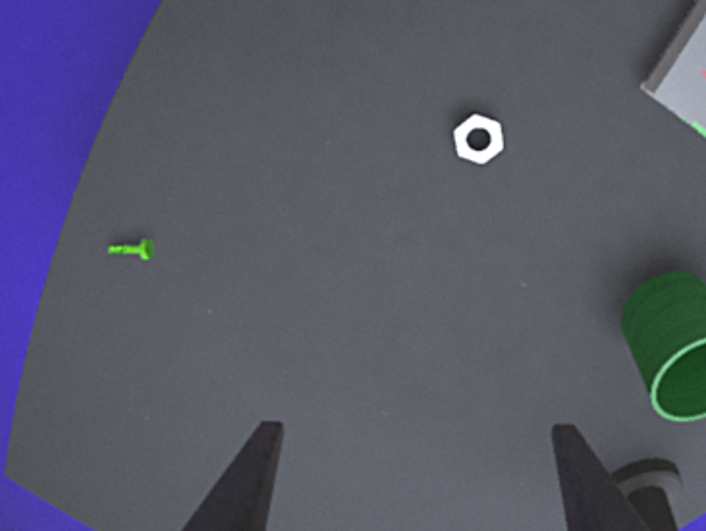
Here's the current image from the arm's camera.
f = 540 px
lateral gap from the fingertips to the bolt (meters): 0.197 to the left
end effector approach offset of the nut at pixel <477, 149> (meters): 0.222
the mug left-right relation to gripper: right
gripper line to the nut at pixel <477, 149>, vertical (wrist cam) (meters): 0.003 up
